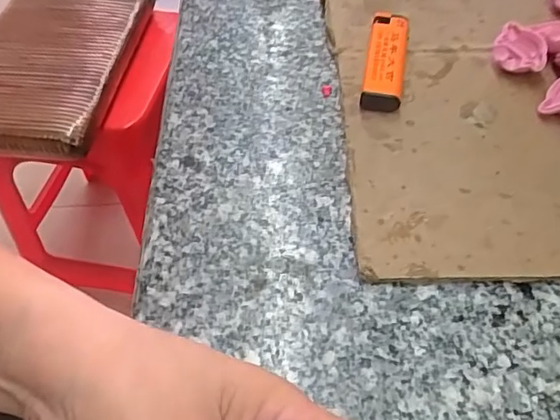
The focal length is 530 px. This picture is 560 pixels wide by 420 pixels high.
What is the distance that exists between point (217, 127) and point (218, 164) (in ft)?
0.094

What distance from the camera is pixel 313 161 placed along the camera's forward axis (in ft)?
0.962

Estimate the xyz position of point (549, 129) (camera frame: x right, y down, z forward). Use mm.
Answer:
(152, -46, 300)

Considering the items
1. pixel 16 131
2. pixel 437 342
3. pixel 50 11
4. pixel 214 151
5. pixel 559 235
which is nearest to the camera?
pixel 437 342

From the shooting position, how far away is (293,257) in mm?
257

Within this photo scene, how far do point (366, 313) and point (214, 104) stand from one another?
160 mm

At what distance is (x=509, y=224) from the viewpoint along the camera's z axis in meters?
0.259

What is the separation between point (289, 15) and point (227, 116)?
11.2cm

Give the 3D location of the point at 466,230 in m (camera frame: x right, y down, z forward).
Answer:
(0.090, 0.010, 0.258)

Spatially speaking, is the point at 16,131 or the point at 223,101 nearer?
the point at 223,101

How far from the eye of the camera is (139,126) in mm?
725

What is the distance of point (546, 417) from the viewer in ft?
0.693

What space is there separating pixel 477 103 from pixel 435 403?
0.177 meters

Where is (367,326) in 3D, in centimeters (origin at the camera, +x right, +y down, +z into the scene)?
(3.8, 5.1, 23.5)

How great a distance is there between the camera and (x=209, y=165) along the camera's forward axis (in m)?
0.292

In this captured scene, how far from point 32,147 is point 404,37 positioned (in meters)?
0.502

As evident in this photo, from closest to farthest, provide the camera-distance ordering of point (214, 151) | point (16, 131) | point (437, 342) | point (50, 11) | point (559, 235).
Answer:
point (437, 342) → point (559, 235) → point (214, 151) → point (16, 131) → point (50, 11)

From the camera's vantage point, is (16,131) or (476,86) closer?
(476,86)

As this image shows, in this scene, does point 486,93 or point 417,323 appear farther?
point 486,93

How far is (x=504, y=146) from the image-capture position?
0.956ft

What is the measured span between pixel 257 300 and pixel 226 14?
230 millimetres

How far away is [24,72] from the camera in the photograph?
723 millimetres

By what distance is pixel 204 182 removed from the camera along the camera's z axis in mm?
285
